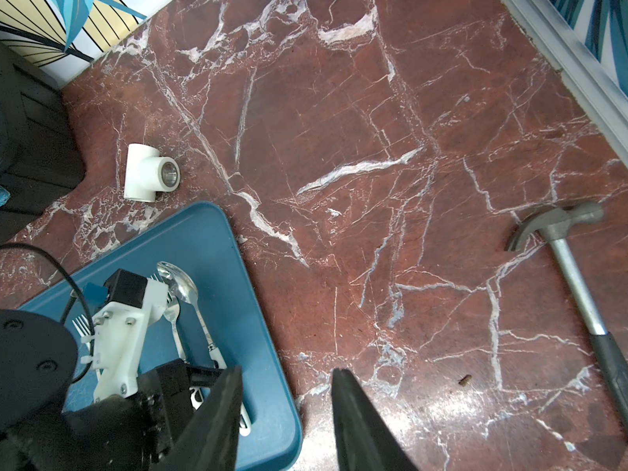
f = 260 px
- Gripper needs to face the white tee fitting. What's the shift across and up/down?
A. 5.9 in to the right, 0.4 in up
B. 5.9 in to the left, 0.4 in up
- B.
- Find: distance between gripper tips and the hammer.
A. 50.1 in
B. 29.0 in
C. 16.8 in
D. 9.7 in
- D.
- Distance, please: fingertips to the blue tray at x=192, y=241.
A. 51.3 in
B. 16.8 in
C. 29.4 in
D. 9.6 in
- D.
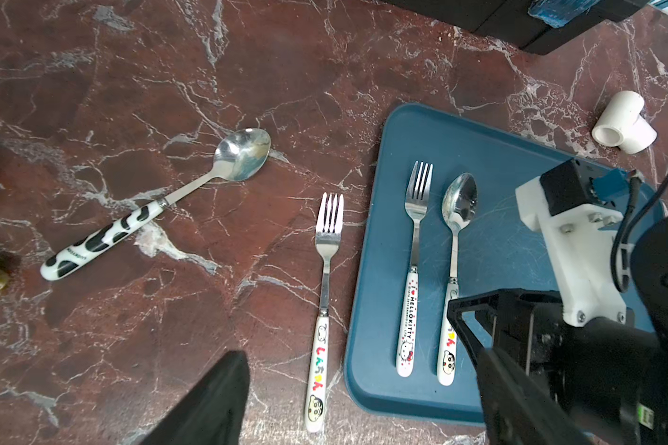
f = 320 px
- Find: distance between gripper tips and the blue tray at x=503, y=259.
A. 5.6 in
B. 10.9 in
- B.
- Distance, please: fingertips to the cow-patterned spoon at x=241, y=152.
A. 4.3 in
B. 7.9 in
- B.
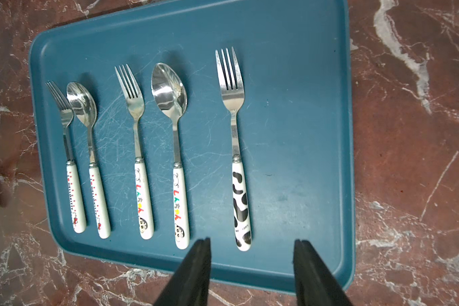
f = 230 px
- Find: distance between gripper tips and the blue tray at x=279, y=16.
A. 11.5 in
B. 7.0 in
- B.
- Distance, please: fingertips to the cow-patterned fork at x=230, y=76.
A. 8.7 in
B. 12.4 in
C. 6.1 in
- C.
